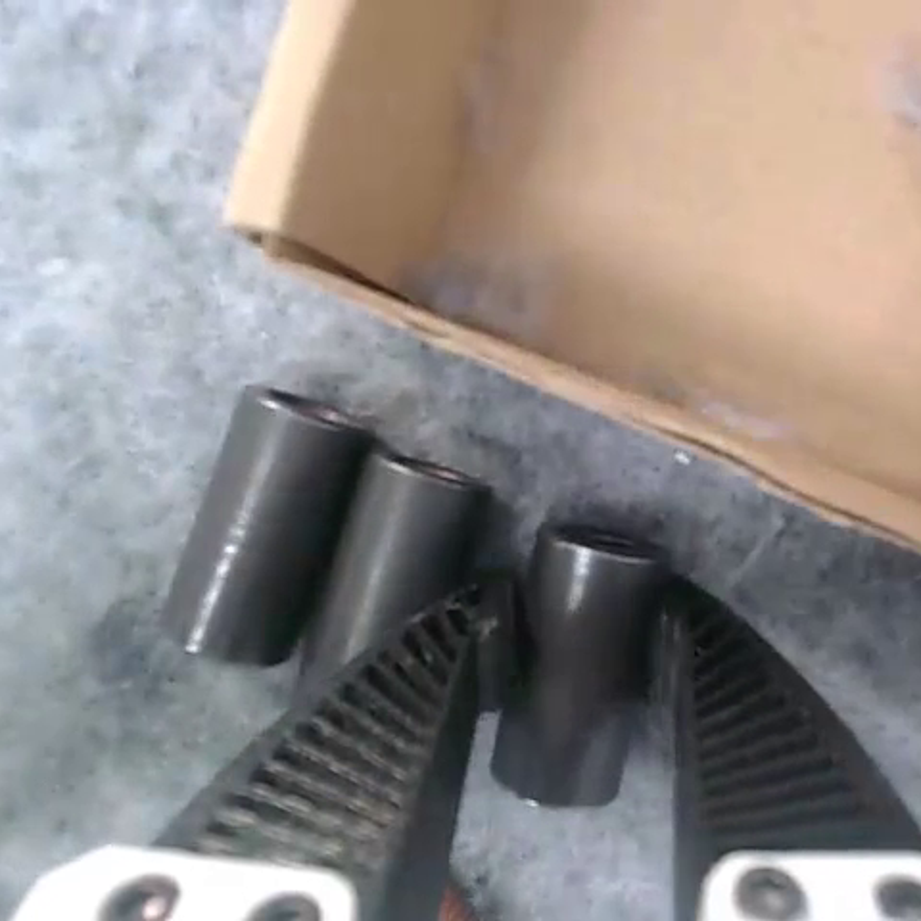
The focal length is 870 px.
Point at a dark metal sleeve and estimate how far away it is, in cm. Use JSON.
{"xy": [261, 538], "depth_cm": 12.3}
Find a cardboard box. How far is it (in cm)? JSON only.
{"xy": [735, 225], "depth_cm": 12.8}
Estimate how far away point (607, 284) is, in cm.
13.0
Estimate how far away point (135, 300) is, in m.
0.138
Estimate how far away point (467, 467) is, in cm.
13.4
